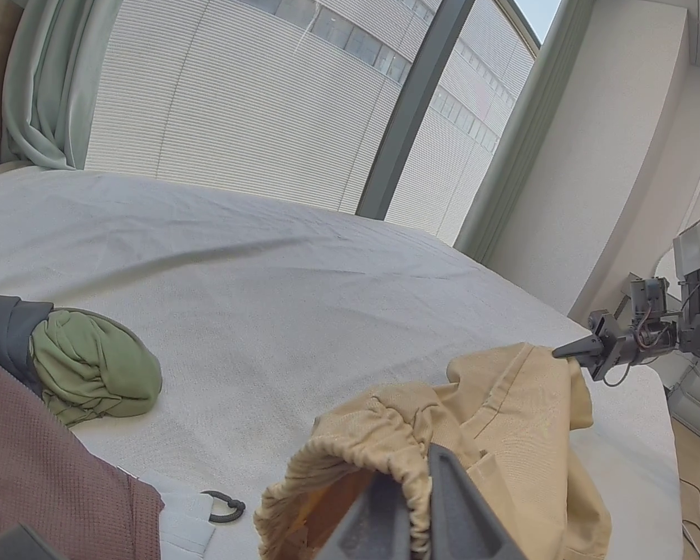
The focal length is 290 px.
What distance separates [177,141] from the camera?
0.984 metres

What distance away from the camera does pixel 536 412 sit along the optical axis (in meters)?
0.213

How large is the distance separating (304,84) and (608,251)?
216.4 cm

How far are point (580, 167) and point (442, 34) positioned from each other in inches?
50.94

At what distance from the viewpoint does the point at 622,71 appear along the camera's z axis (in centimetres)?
120.9

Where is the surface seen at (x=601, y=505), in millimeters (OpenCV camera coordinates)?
(236, 225, 162)

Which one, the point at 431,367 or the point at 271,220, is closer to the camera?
the point at 431,367

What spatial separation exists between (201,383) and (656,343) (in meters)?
0.589

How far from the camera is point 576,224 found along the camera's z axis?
1.575 meters

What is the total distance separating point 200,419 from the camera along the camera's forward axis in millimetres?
223

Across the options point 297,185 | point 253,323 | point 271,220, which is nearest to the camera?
point 253,323

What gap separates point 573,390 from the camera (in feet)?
0.890

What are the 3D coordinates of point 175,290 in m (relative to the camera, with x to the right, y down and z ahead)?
(-0.239, 0.012, 0.375)

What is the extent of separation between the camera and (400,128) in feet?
4.521

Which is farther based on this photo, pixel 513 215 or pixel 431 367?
pixel 513 215

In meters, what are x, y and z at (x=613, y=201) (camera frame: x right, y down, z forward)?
(1.702, -0.563, 1.370)

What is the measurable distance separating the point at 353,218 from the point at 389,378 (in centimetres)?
102.6

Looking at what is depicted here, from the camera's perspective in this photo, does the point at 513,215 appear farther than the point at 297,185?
Yes

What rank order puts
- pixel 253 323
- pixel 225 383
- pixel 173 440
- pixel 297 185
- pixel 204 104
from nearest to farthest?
1. pixel 173 440
2. pixel 225 383
3. pixel 253 323
4. pixel 204 104
5. pixel 297 185

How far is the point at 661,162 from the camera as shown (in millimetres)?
1414

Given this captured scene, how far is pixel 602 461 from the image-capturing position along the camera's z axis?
259mm

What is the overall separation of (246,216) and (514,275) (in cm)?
188.4

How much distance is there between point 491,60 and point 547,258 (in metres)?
1.393
